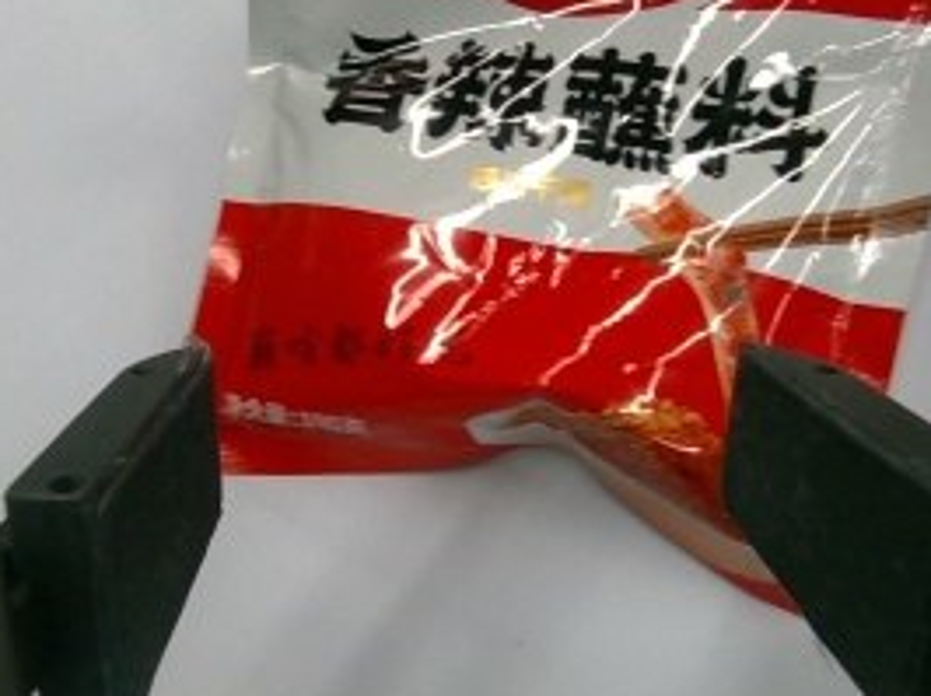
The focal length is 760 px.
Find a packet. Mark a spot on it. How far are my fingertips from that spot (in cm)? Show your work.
Where the fingertips would meet: at (457, 399), depth ≈ 11.4 cm
Packet: at (589, 145), depth ≈ 16.3 cm
Ahead = object depth − fingertip depth = 16.3 − 11.4 = 4.9 cm
Right of the fingertips ≈ 3.3 cm
Down from the fingertips ≈ -5.1 cm
Distance = √(ahead² + right² + down²) = √(4.9² + 3.3² + (-5.1)²) = 7.8 cm
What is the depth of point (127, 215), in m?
0.24
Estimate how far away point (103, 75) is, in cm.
29.5
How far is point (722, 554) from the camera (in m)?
0.16
